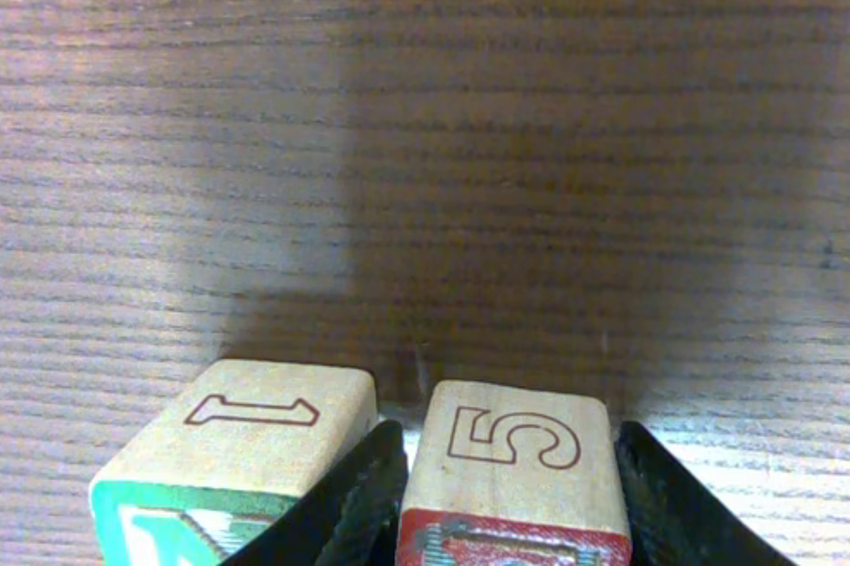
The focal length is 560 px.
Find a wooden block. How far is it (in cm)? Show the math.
Location: (512, 446)
Opposite edges: (411, 472), (618, 472)
Size in the image = 618 − 411 = 207 px
Actual size ≈ 2.9 cm
Depth = focal length × actual size ÷ size in the image = 560 × 2.9 ÷ 207 = 7.8 cm
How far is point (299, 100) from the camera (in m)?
0.083
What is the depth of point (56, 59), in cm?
8.3
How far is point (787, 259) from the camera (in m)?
0.087
